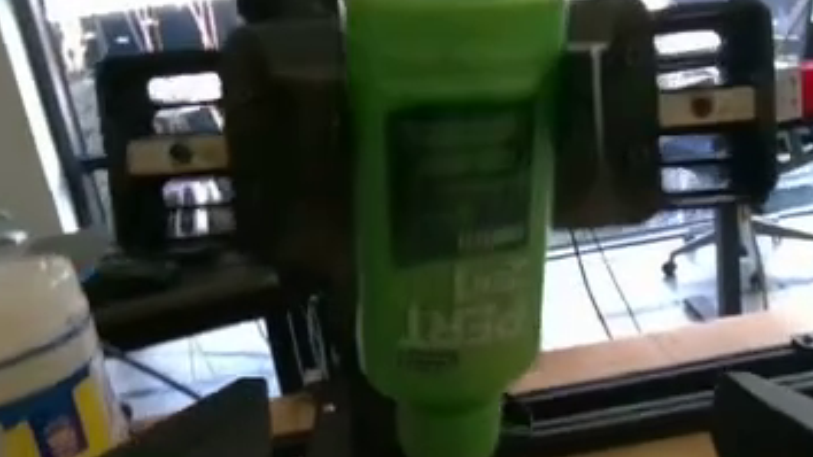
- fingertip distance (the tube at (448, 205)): 0.036 metres
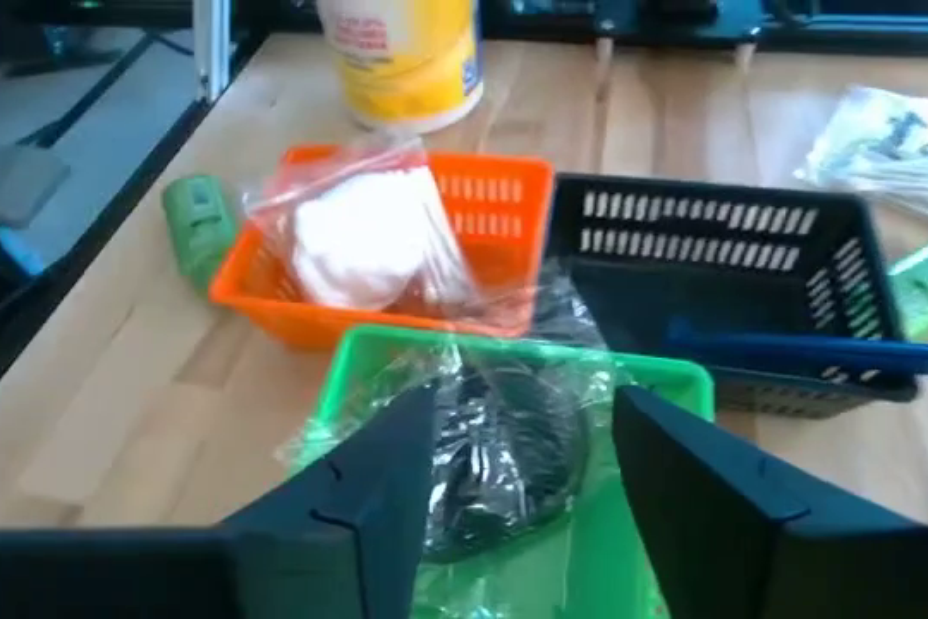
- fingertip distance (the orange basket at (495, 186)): 0.217 metres
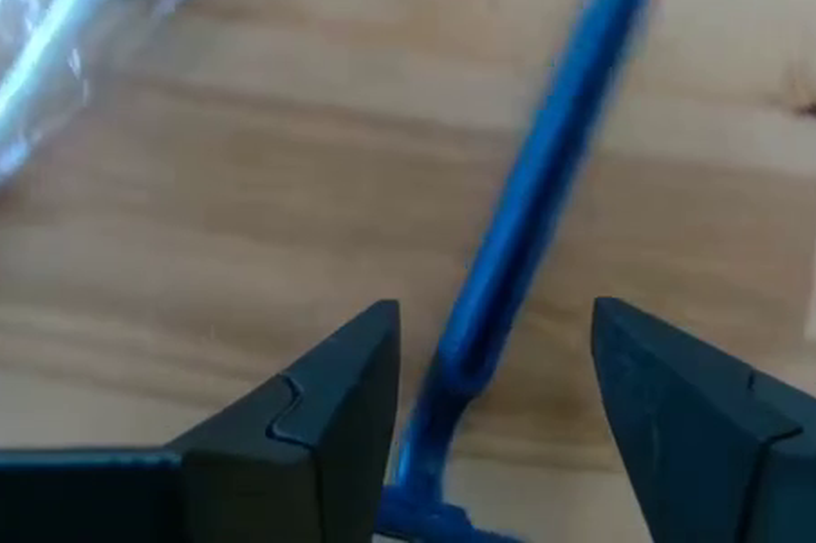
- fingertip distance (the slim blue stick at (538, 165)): 0.031 metres
